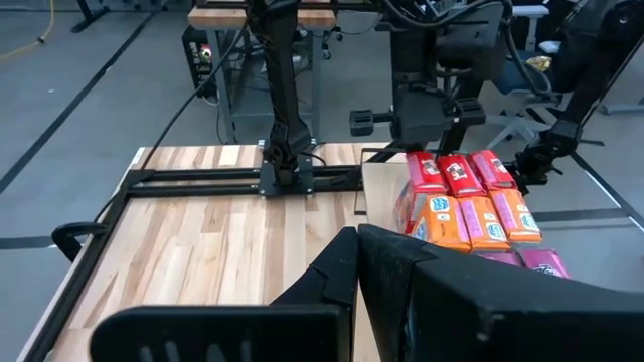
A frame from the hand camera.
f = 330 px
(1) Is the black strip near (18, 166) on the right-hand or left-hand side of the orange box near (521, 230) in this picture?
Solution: left
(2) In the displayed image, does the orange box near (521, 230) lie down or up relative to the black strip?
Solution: down
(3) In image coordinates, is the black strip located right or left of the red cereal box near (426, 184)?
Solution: left
